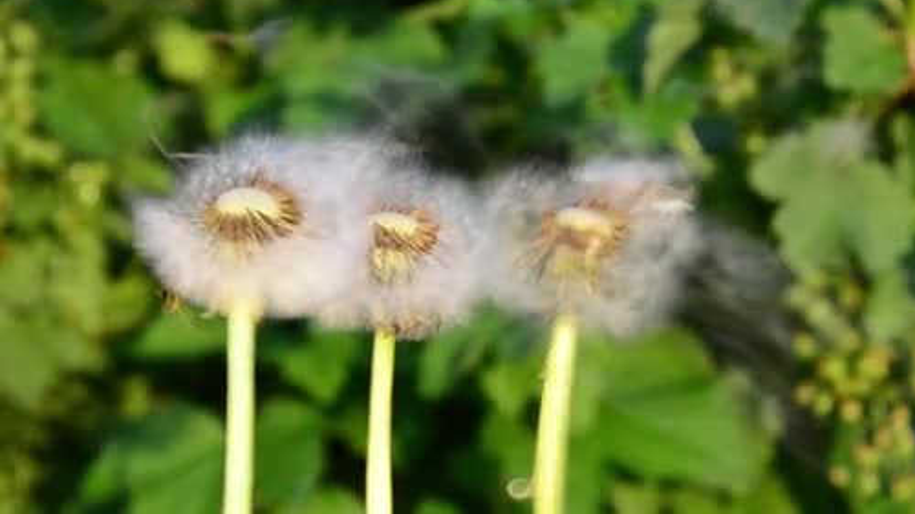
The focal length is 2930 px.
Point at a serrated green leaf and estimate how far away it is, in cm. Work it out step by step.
Pixel: (683, 436)
Endpoints: (599, 417), (769, 454)
Span in the image = √((769 − 599)² + (454 − 417)²) = 174 px
True span ≈ 4.8 cm
Distance from the camera = focal length × true span / span in the image = 2930 × 4.8 / 174 = 80.8 cm
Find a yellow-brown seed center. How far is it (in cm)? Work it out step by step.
Pixel: (253, 214)
Endpoints: (204, 220), (299, 207)
Span in the image = √((299 − 204)² + (220 − 207)²) = 96 px
True span ≈ 1.4 cm
Distance from the camera = focal length × true span / span in the image = 2930 × 1.4 / 96 = 42.7 cm
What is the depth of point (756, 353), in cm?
82.8
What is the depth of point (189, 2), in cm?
101.3
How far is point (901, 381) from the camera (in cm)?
78.5
